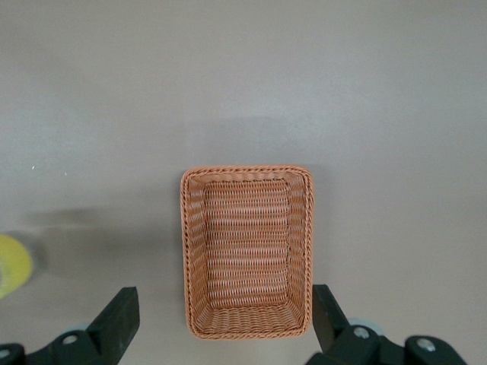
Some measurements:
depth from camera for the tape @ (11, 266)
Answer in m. The depth is 0.552 m.
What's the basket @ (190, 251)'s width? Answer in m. 0.241 m
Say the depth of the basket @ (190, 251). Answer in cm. Looks like 55.8 cm.
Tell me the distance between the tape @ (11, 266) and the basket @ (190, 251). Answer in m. Best guess: 0.340 m.
